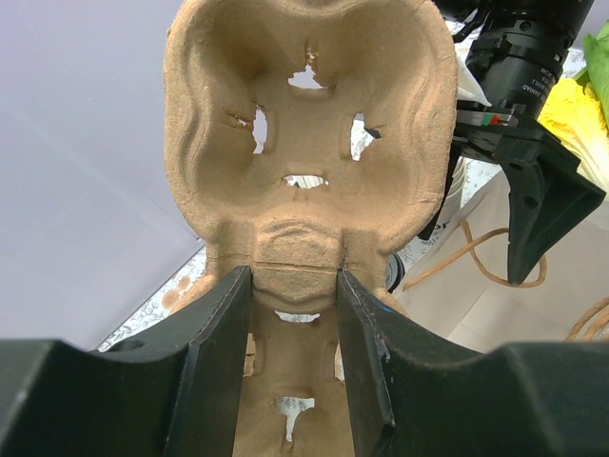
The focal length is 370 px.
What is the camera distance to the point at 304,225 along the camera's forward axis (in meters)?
0.137

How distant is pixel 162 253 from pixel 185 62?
66.9 cm

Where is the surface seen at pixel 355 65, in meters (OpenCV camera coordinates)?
(0.024, -0.069, 0.154)

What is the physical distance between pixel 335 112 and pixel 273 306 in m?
0.092

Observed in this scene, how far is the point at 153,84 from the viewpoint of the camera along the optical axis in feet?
1.890

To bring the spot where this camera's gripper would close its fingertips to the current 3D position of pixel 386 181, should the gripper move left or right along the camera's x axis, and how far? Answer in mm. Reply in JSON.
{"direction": "right", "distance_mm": 37}

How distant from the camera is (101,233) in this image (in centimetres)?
65.1

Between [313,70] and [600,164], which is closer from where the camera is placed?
[313,70]

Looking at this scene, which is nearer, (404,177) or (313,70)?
(404,177)

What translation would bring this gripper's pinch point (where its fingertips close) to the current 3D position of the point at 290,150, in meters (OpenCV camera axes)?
(-0.002, -0.056, 0.027)

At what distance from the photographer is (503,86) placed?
0.761ft

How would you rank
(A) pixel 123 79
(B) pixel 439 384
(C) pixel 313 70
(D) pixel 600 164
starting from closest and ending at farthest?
(B) pixel 439 384 → (C) pixel 313 70 → (D) pixel 600 164 → (A) pixel 123 79

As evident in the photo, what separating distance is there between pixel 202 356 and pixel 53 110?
0.580 metres

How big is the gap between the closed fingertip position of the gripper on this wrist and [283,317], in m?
0.025

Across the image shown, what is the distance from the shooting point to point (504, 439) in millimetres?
36

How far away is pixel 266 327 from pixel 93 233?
587 millimetres

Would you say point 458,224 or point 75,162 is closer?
point 458,224

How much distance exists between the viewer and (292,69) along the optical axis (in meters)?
0.162

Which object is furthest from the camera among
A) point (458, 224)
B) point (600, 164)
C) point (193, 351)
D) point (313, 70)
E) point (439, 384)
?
point (600, 164)

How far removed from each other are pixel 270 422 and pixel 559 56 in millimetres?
272

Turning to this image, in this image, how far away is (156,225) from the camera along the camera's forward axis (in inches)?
27.91

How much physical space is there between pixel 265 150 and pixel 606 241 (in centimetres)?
54.6

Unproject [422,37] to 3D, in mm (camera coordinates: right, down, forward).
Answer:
(43, -66, 126)

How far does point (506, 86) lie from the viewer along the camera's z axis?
231 millimetres

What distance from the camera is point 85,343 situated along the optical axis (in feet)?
2.458

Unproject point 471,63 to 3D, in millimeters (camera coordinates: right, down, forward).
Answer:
(117, -113, 247)

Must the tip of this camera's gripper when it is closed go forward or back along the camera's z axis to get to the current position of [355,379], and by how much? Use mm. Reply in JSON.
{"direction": "back", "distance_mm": 49}
